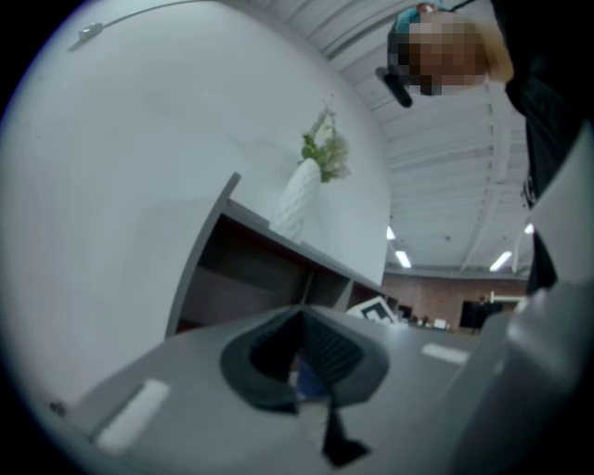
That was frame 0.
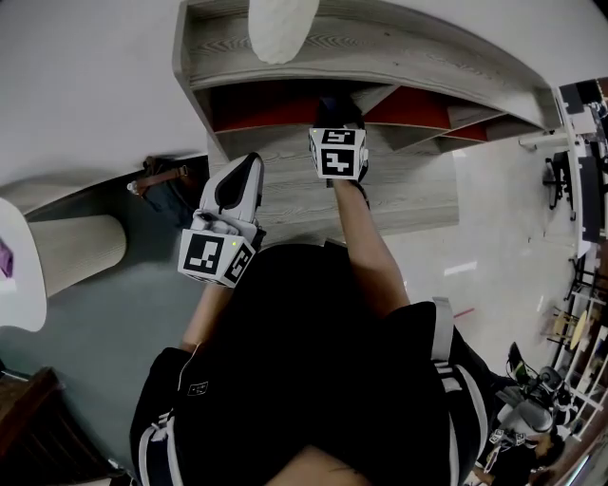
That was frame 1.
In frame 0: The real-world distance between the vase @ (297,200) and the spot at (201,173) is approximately 8.4 inches.
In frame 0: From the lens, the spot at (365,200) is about 26.5 inches away.
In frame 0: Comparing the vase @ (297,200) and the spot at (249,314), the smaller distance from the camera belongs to the vase @ (297,200).
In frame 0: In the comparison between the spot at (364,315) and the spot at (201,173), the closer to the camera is the spot at (364,315).
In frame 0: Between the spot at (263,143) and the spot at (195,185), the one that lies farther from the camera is the spot at (263,143).
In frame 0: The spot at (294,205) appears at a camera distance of 9.3 inches.
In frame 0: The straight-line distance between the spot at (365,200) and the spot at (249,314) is 27.7 inches.
